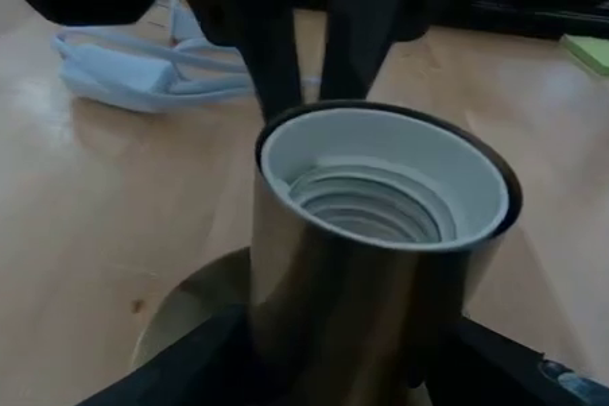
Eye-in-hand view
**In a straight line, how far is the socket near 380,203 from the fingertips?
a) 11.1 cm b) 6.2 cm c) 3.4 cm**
c)

